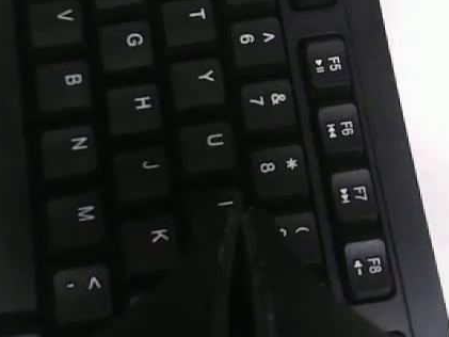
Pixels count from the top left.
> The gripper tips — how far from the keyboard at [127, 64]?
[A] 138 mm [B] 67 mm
[B] 67 mm
